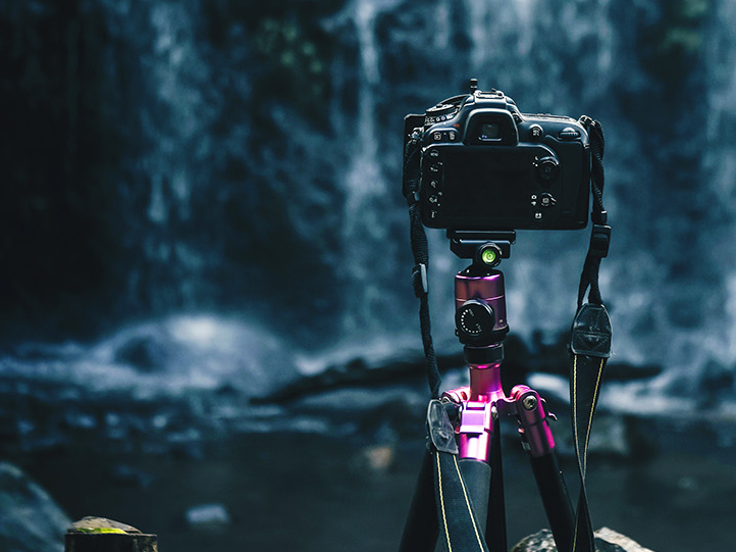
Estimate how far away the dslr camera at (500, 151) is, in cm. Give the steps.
Edge pixels: (408, 136), (591, 136)
Real span ≈ 37.5 cm
Span in the image = 591 - 408 = 183 px
Focal length ≈ 980 px
Depth = focal length * real span / span in the image = 980 * 37.5 / 183 = 200.8 cm
